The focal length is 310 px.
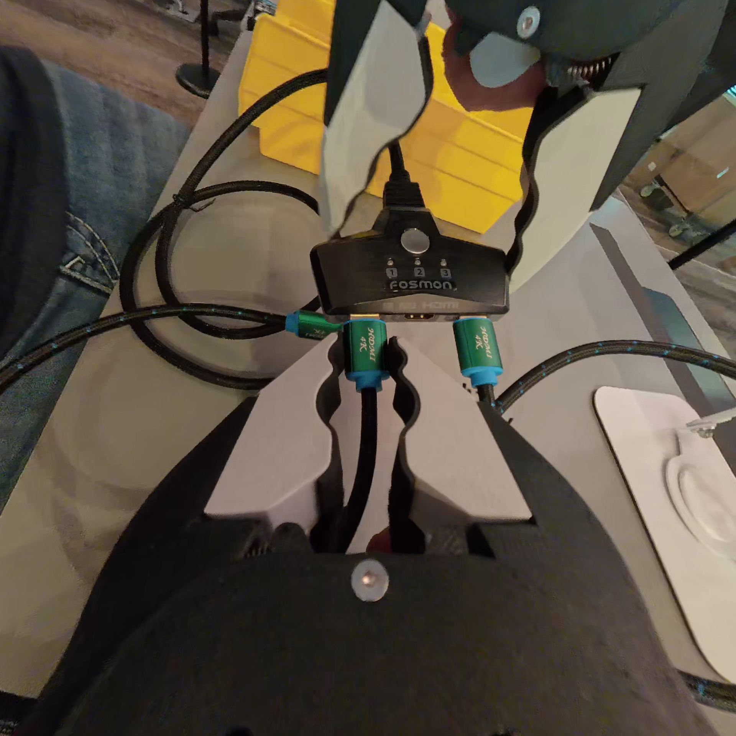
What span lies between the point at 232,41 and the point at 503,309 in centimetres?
257.6

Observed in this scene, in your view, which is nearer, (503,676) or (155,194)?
(503,676)

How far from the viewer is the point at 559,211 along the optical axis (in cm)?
13.0

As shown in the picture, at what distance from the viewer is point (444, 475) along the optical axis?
7.1 cm

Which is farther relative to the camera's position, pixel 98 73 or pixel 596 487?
pixel 98 73

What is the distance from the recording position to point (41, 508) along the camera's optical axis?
13.8 centimetres

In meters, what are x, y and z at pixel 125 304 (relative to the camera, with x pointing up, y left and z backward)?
(0.038, 0.147, -0.187)

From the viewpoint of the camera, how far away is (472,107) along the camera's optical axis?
143mm

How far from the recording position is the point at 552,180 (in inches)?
4.81

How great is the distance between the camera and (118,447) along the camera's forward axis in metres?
0.158

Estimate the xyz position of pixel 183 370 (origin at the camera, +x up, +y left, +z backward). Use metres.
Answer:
(-0.002, 0.111, -0.185)

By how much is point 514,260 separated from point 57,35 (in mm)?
2201

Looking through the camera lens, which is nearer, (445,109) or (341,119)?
(341,119)

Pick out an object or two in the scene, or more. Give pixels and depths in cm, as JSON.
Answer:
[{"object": "yellow bin", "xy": [470, 159], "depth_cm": 30.2}, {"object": "grey tabletop", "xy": [119, 438], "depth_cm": 16.0}, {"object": "round silver button", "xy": [415, 241], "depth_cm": 14.9}, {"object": "black HDMI switch", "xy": [410, 278], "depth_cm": 14.3}, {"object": "blue collar", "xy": [369, 380], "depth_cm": 12.9}]

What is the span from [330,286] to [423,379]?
65mm

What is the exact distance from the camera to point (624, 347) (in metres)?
0.142

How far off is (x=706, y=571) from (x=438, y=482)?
13.64 inches

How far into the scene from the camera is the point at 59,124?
229mm
